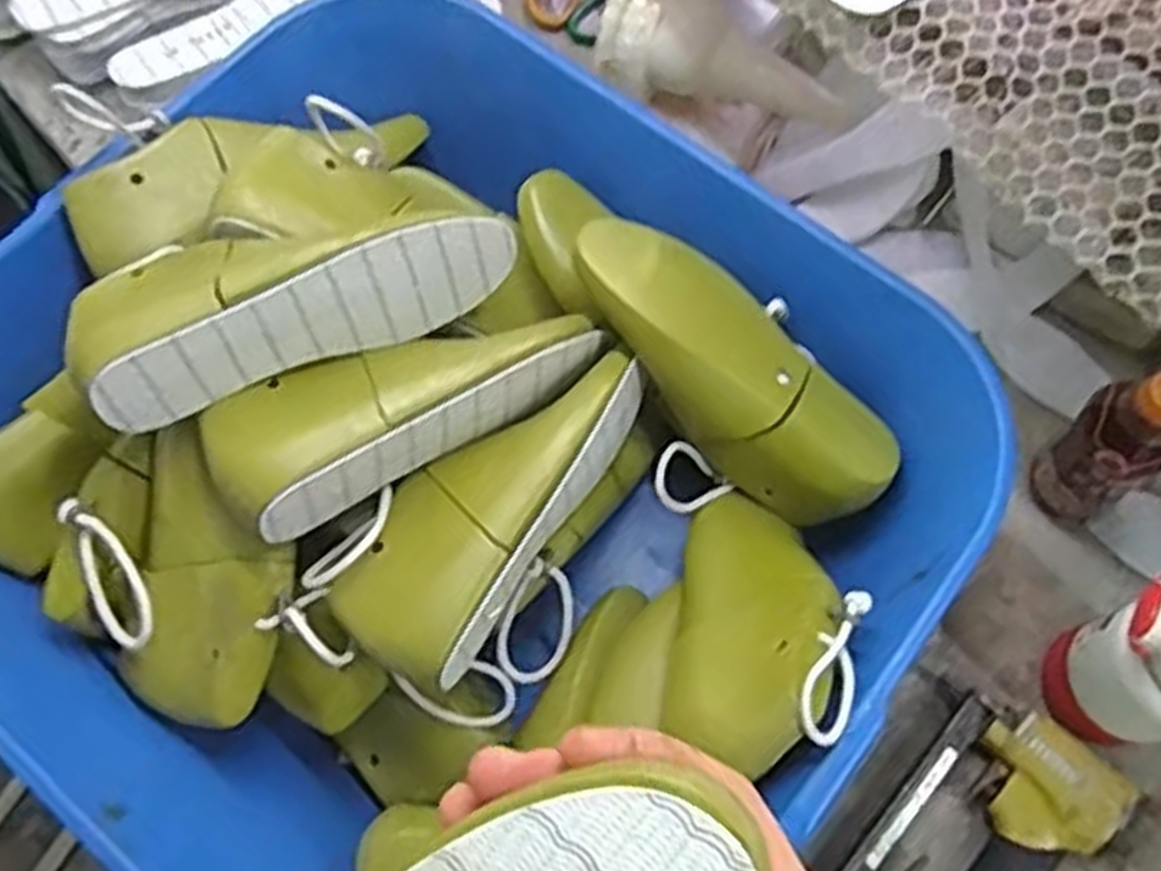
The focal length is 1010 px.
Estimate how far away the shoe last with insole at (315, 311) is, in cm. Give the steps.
Edge pixels: (69, 376), (508, 220)
Actual span ≈ 27.2 cm
Apparent span = √((508 - 69)² + (376 - 220)²) = 466 px
Distance = focal length × actual span / apparent span = 1010 × 27.2 / 466 = 59.0 cm
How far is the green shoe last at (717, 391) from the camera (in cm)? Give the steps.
Edge pixels: (582, 227), (870, 505)
Actual span ≈ 25.8 cm
Apparent span = √((870 - 582)² + (505 - 227)²) = 400 px
Distance = focal length × actual span / apparent span = 1010 × 25.8 / 400 = 65.1 cm
